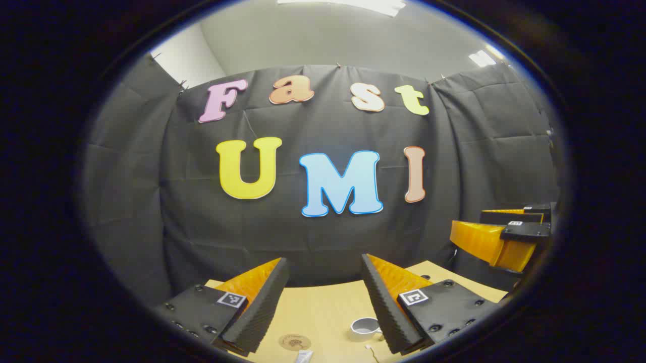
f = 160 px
Query: The surface at <259, 241> is how far from the camera?
Result: 0.706 meters.
Query: Is it more than 0.31 meters from the camera to the surface at <350, 217>?
Result: Yep.
Query: Which is nearest the camera out of the surface at <422, 155> and the surface at <247, 290>?
Result: The surface at <247, 290>.
